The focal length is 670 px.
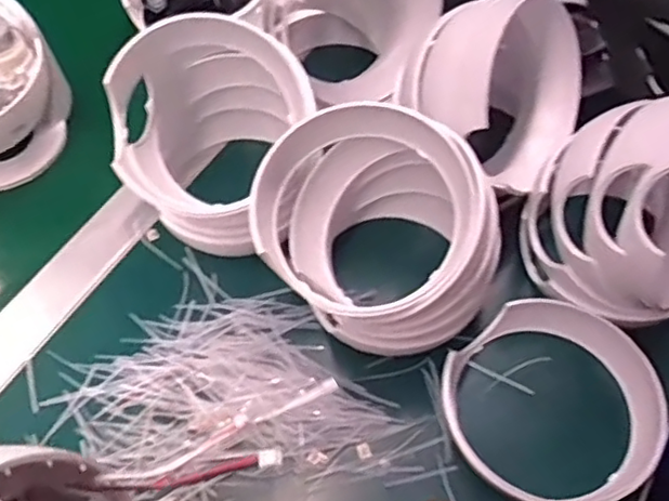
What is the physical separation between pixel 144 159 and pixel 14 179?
148 millimetres

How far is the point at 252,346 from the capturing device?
40.7cm

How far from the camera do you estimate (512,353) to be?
16.70 inches

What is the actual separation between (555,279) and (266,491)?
20.8 centimetres

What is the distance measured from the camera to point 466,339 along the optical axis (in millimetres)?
412

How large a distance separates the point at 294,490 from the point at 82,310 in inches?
7.17

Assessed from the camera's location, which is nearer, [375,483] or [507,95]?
[375,483]

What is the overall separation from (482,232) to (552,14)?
16.8cm

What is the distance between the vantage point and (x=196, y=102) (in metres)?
0.47

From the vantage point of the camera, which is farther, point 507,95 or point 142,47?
point 507,95

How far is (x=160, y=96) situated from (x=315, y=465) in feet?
0.83

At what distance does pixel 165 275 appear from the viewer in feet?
1.45

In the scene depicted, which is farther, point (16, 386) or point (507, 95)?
point (507, 95)

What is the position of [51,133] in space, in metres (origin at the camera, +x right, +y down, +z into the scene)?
(-0.217, -0.090, 0.514)

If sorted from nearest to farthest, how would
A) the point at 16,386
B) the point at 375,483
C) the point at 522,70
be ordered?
the point at 375,483 < the point at 16,386 < the point at 522,70

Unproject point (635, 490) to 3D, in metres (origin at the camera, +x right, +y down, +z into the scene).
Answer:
(0.161, 0.129, 0.354)

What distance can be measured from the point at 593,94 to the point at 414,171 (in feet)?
0.58

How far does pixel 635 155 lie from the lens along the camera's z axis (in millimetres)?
376

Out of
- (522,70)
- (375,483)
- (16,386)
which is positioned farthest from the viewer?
(522,70)

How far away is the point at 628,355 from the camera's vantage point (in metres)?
0.38

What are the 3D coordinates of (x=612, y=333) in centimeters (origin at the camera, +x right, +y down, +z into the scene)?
(16.1, 4.8, 38.6)

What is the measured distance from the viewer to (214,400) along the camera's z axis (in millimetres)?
390

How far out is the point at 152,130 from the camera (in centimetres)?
43.8
